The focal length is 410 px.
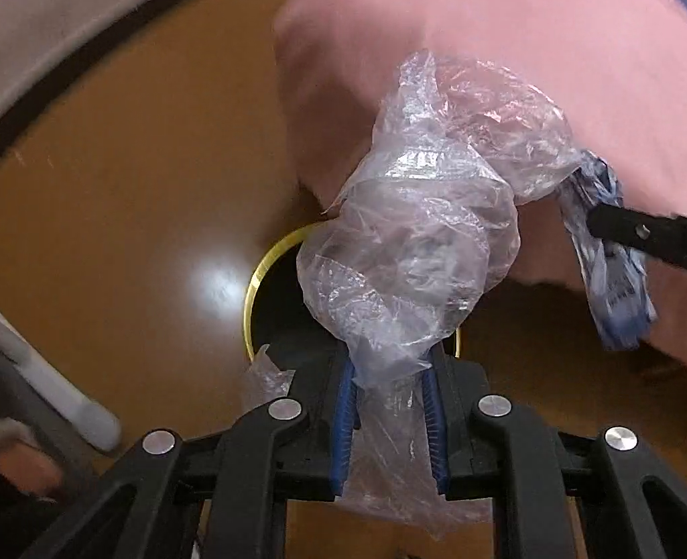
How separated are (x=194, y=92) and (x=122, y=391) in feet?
2.003

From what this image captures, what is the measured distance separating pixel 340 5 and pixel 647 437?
1108 millimetres

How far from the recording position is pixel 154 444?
2.79 inches

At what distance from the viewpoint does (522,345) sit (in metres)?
0.766

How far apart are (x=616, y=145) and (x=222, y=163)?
661 mm

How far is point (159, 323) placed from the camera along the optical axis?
614 mm

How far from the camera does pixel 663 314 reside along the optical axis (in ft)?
1.672

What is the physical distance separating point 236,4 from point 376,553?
128.4cm

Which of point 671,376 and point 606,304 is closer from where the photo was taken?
point 606,304

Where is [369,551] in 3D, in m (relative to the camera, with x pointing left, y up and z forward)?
(-0.030, -0.451, 0.572)

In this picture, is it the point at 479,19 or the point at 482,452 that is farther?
the point at 479,19

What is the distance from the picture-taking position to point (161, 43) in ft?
2.638

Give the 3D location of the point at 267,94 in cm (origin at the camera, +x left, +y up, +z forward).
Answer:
(17.2, 39.6, 82.1)

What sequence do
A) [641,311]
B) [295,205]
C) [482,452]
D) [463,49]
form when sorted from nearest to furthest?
[482,452] < [641,311] < [463,49] < [295,205]

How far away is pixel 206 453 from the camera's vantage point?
75 millimetres

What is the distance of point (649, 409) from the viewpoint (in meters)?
0.795

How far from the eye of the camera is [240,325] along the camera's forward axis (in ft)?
2.133

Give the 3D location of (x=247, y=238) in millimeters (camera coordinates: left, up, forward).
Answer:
(168, 69, 703)

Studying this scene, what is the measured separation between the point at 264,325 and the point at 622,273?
34.9 cm

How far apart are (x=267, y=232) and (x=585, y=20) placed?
0.744m

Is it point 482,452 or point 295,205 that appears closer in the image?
point 482,452

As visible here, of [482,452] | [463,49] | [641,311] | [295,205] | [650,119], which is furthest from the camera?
[295,205]

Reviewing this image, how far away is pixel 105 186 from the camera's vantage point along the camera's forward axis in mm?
661
